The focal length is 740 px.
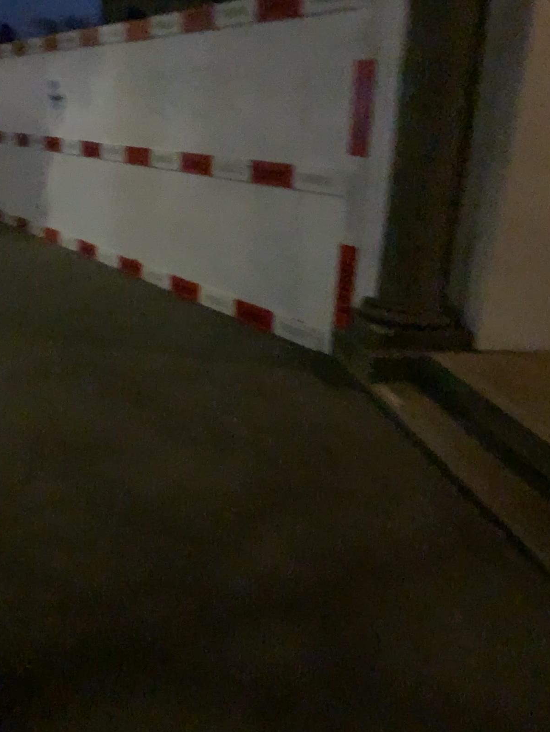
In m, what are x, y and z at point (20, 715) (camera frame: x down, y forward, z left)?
(0.80, 1.74, 0.58)

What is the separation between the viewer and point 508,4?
3650mm

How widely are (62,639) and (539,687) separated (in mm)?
1245

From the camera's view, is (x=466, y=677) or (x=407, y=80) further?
(x=407, y=80)

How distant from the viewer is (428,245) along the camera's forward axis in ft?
12.7

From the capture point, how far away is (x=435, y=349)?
4003 millimetres

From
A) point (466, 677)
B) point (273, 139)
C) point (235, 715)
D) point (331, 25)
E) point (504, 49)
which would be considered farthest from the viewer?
point (273, 139)

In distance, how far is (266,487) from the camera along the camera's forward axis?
2.88 metres

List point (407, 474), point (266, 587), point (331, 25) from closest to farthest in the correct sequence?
1. point (266, 587)
2. point (407, 474)
3. point (331, 25)

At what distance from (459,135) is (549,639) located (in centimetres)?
258

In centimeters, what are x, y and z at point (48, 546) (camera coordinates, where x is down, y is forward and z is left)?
(58, 240, 72)

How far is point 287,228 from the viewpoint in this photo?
4.77 meters

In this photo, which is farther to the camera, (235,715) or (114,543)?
(114,543)

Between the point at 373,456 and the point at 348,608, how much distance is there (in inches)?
41.9

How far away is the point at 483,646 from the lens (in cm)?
204

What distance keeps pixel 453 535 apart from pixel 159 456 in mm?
1235

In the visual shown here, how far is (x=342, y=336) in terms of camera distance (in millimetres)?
4264

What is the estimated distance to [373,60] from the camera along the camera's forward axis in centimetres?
391

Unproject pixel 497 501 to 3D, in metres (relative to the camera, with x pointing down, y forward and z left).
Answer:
(0.52, 2.79, -0.85)

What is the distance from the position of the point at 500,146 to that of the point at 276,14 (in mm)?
1730

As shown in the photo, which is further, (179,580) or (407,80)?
(407,80)

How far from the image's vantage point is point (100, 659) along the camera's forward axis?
6.31 ft

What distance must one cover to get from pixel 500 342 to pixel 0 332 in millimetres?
3034
